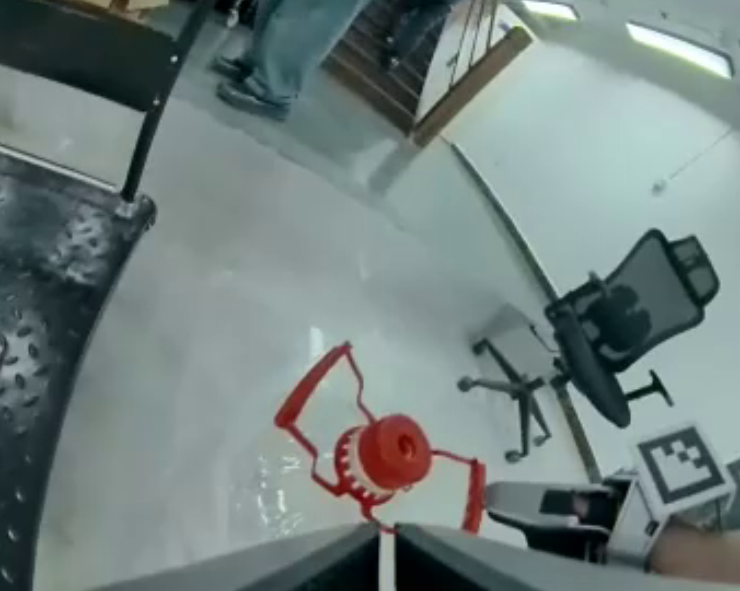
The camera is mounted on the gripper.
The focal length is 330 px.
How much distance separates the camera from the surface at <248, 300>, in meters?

0.966 meters

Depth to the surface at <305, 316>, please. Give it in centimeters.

106.7 centimeters

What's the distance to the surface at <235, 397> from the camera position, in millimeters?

755 millimeters

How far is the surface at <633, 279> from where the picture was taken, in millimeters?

1271 millimeters

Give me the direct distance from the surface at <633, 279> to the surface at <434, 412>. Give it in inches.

43.9 inches

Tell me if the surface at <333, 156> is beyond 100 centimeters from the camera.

Yep

